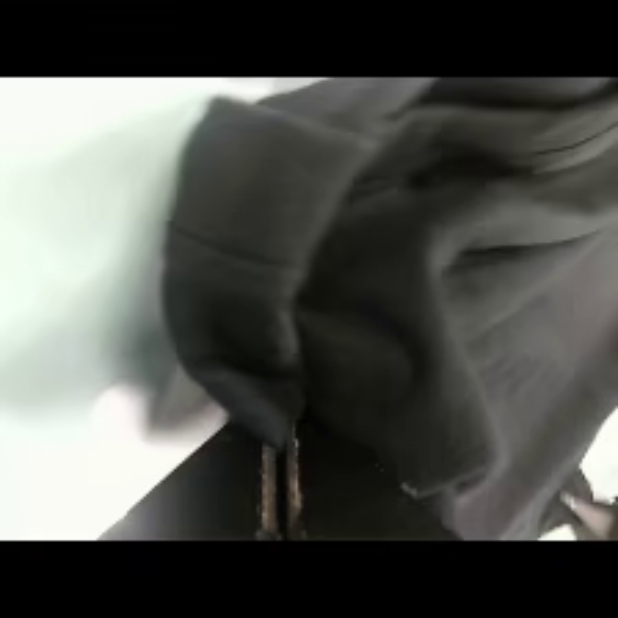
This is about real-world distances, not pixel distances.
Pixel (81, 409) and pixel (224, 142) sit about 70 millimetres from each other.
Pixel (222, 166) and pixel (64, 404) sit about 64 millimetres from each other.
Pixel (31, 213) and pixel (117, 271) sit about 25 millimetres from each other.
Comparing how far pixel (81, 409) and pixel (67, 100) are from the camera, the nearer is pixel (67, 100).
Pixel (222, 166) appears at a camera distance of 143 millimetres.
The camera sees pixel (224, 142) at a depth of 142 millimetres.
